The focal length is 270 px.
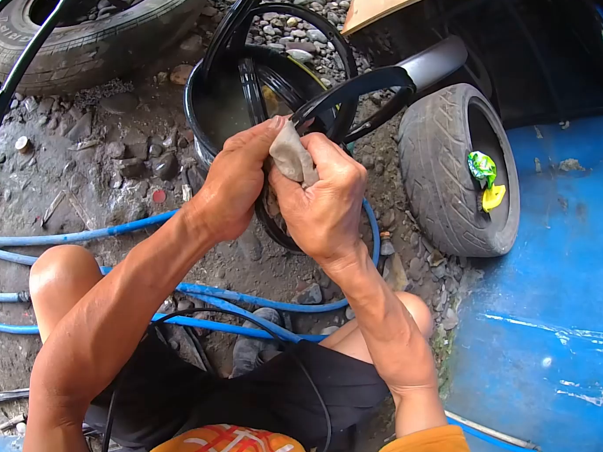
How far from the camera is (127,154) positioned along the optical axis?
1.500ft

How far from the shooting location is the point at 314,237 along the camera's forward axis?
0.222 metres

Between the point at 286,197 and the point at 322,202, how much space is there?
0.032 meters

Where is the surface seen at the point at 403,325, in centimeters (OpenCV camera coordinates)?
(11.9, 10.9, 27.6)

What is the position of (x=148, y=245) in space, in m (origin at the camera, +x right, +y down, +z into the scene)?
(-0.124, 0.014, 0.192)

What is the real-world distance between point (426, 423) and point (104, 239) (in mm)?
608

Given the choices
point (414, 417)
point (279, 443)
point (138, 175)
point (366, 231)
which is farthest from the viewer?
point (366, 231)

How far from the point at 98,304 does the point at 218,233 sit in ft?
0.397

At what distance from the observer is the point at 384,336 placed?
26.7cm

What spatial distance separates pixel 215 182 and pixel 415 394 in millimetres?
327

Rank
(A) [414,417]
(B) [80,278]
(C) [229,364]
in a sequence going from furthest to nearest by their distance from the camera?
1. (C) [229,364]
2. (A) [414,417]
3. (B) [80,278]

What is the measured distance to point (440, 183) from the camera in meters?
0.695

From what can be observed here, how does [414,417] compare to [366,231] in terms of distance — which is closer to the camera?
[414,417]

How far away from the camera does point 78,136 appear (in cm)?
40.7

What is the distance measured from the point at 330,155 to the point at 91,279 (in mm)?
250

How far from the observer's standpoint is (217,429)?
0.243 meters

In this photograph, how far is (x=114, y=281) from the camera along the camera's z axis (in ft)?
0.573

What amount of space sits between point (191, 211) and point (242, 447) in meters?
0.262

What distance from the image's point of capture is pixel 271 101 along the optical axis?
47.3 cm

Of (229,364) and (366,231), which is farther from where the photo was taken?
(366,231)

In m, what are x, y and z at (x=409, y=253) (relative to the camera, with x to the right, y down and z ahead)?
(0.374, 0.089, 0.873)

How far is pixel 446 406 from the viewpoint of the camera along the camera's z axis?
33.15 inches

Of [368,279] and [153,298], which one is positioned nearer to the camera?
[153,298]
